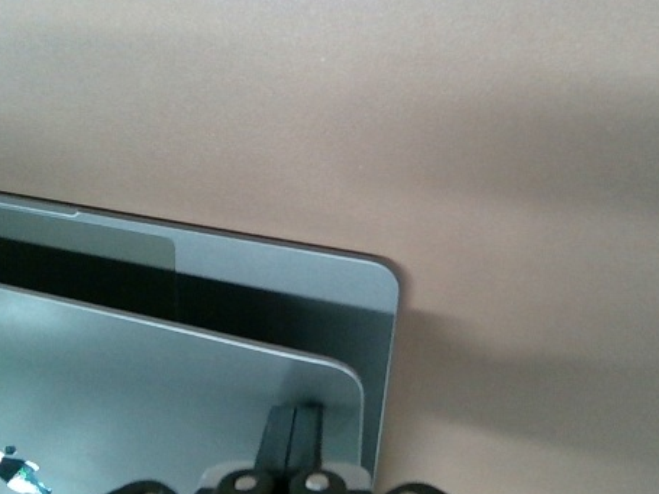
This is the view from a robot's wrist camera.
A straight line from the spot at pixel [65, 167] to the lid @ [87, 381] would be 8.4 cm long.
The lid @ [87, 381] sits 19.0 cm from the camera.
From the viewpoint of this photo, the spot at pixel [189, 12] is 18.4 cm away.
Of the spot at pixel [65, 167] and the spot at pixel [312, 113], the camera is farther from the spot at pixel [65, 167].
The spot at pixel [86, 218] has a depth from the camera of 21.5 cm.
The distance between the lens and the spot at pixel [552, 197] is 17.5 cm.
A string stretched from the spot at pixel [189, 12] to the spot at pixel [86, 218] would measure 8.7 cm.
